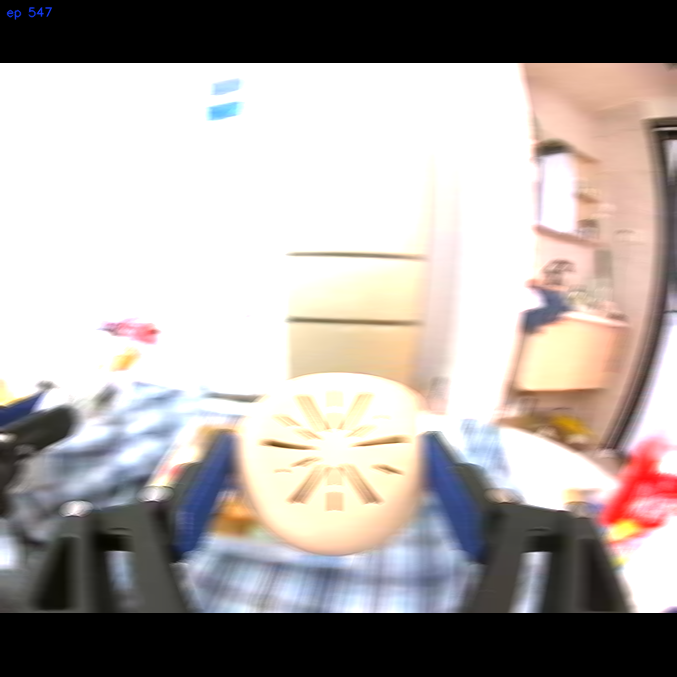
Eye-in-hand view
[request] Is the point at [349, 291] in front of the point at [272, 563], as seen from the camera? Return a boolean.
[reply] False
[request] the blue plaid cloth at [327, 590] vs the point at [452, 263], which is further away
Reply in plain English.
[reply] Ranking the blue plaid cloth at [327, 590] and the point at [452, 263] by depth, the farther comes out as the point at [452, 263].
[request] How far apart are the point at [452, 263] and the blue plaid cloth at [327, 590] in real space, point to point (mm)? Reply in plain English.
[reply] The actual distance between the point at [452, 263] and the blue plaid cloth at [327, 590] is close to 1437 mm.
